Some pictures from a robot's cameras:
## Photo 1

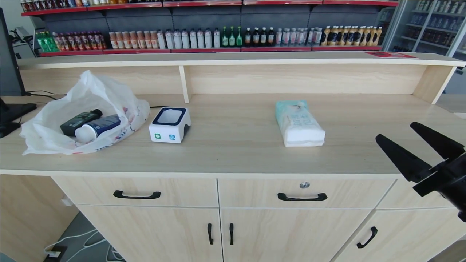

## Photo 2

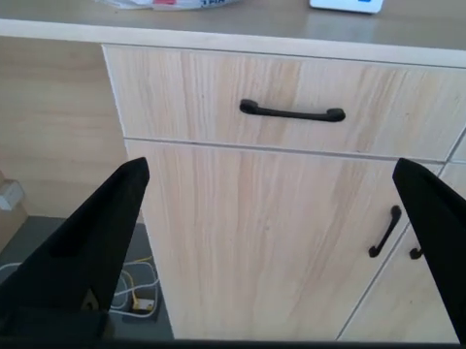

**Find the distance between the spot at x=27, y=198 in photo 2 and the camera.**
131.8 centimetres

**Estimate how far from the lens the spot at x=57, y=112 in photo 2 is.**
103.1 centimetres

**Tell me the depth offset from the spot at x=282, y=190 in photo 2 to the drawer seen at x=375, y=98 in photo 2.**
-11.3 centimetres

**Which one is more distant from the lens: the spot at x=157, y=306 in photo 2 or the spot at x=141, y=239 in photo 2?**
the spot at x=141, y=239 in photo 2

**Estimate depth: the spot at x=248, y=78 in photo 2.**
37.7 centimetres

